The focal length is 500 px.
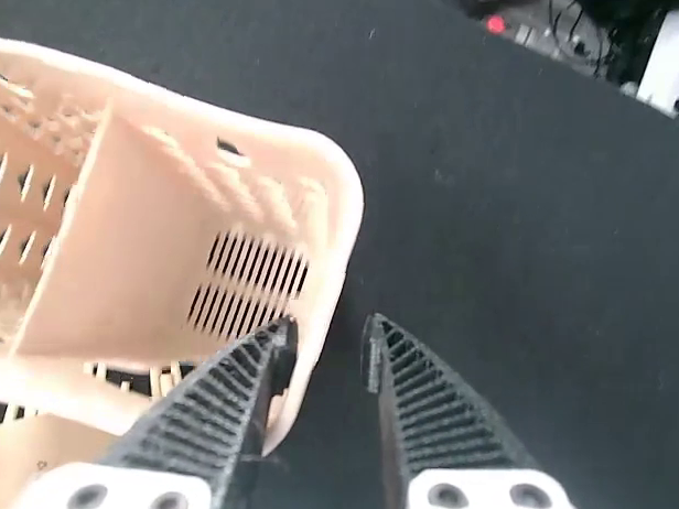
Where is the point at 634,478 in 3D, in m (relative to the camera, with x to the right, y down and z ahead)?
(0.161, 0.123, 0.276)

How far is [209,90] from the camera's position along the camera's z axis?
0.942 feet

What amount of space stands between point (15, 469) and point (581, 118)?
1.109ft

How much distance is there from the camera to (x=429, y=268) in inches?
11.12

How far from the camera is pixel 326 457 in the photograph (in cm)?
26.6

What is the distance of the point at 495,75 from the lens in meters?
0.30

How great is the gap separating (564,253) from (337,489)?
181 mm

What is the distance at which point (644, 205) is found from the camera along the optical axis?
0.972 ft

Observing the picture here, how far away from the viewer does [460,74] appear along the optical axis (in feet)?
0.98

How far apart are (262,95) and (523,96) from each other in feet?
0.51

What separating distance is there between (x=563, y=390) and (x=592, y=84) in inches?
7.19

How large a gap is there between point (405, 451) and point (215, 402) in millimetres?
36

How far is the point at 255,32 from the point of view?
0.966 feet

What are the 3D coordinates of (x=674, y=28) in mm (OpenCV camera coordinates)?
(428, -290, 637)

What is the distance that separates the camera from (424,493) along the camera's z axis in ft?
0.25

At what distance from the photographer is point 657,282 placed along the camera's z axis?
0.954 ft

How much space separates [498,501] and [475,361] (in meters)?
0.21

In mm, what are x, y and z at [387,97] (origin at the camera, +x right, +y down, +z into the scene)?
(28, -93, 295)
